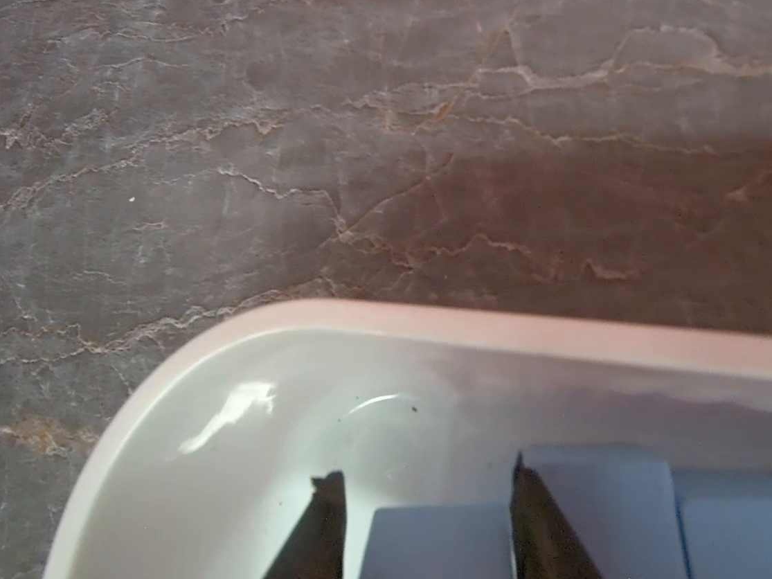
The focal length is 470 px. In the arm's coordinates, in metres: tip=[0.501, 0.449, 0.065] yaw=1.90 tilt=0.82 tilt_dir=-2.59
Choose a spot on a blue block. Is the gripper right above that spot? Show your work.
Blue block: pixel (434, 573)
Going straight down, the gripper lands at: (425, 504)
Error right in the image ≈ 0.005 m
Error up in the image ≈ -0.007 m
Image right, in the arm's axes = (cos(yaw), sin(yaw)) = (cos(1.90), sin(1.90)) = (-0.323, 0.946)
Image up, in the arm's axes = (-sin(yaw), cos(yaw)) = (-0.946, -0.323)
Move = error right · image right + error up · image up = 0.005 · (-0.323, 0.946) + (-0.007) · (-0.946, -0.323) = (0.005, 0.007) m
Goal = tip + move = (0.501, 0.449) + (0.005, 0.007) = (0.506, 0.456) m
Length of the move = √(0.005² + 0.007²) = 0.009 m
Lined up (within 0.02 m)? 0.009 < 0.02, so yes
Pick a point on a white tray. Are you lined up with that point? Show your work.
White tray: pixel (415, 328)
Going straight down, the gripper lands at: (425, 504)
Error right in the image ≈ 0.004 m
Error up in the image ≈ 0.030 m
Image right, in the arm's axes = (cos(yaw), sin(yaw)) = (cos(1.90), sin(1.90)) = (-0.323, 0.946)
Image up, in the arm's axes = (-sin(yaw), cos(yaw)) = (-0.946, -0.323)
Move = error right · image right + error up · image up = 0.004 · (-0.323, 0.946) + 0.030 · (-0.946, -0.323) = (-0.030, -0.006) m
Goal = tip + move = (0.501, 0.449) + (-0.030, -0.006) = (0.471, 0.443) m
Length of the move = √((-0.030)² + (-0.006)²) = 0.031 m
Lined up (within 0.02 m)? 0.031 ≥ 0.02, so no
